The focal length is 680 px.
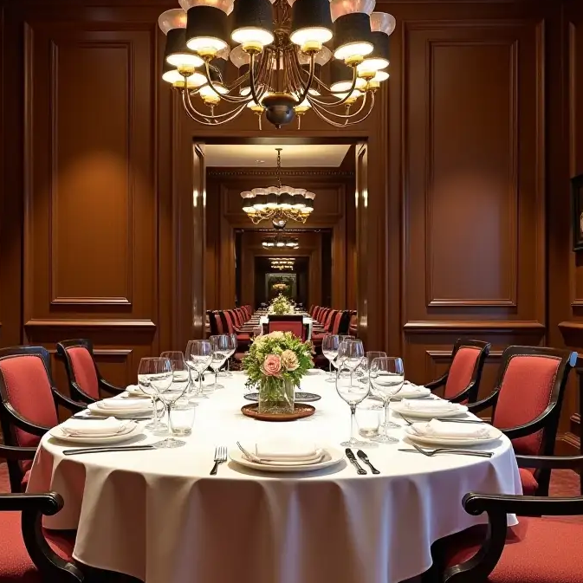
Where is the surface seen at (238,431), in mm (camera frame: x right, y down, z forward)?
(-163, 432, 2082)

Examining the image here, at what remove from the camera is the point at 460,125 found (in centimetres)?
510

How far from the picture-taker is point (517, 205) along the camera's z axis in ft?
16.7

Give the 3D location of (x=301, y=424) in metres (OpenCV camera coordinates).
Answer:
(0.03, 0.43, 2.21)

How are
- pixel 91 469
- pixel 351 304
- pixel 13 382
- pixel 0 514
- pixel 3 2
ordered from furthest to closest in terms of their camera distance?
pixel 351 304, pixel 3 2, pixel 13 382, pixel 0 514, pixel 91 469

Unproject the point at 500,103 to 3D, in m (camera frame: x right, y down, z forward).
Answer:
(1.54, -1.39, 5.10)

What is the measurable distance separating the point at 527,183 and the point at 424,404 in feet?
10.5

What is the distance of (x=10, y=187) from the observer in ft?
16.5

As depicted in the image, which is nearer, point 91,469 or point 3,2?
point 91,469

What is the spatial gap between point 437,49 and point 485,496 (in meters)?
4.21

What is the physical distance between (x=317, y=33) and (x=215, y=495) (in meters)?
1.96

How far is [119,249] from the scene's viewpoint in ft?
16.6

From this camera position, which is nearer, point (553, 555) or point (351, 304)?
point (553, 555)

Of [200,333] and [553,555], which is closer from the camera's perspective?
[553,555]

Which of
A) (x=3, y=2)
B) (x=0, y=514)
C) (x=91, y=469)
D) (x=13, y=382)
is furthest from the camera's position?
(x=3, y=2)

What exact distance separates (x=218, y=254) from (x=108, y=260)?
7.03m

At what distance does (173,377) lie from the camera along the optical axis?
6.74ft

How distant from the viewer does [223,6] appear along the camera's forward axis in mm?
2927

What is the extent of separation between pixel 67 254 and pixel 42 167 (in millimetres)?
667

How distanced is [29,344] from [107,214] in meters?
1.14

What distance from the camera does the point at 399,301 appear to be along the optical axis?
5063 millimetres

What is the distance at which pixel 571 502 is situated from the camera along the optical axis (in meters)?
1.61

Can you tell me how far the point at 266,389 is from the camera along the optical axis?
233 cm
